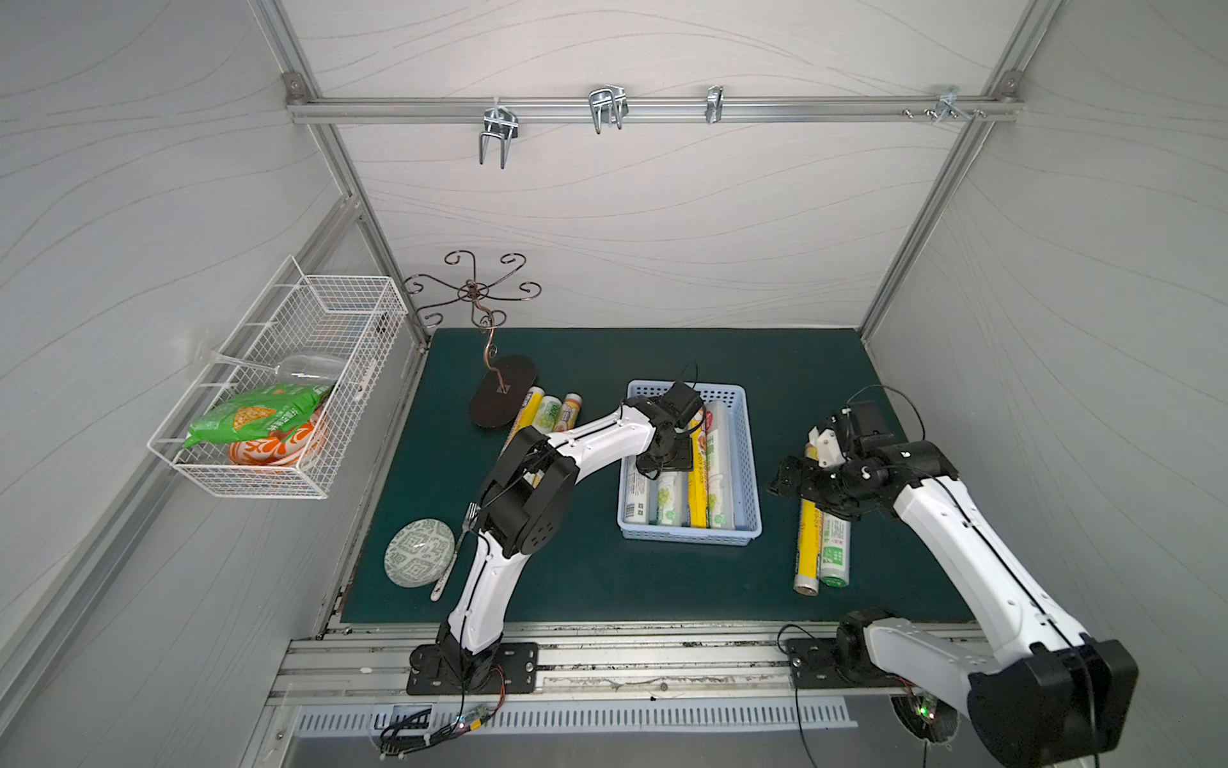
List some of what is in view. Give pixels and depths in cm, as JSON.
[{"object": "aluminium base rail", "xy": [569, 671], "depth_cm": 75.7}, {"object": "brown metal hook stand", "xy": [496, 402], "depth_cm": 107.6}, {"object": "green snack bag", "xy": [273, 409], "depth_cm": 55.5}, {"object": "orange snack package", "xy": [275, 447], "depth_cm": 63.3}]
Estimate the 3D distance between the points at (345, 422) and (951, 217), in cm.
117.0
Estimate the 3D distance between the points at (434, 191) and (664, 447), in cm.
70.2
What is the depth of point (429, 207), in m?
0.986
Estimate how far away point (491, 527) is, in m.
0.574
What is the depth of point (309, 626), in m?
0.822
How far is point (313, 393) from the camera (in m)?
0.603
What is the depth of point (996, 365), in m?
0.842
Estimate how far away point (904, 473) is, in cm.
53.3
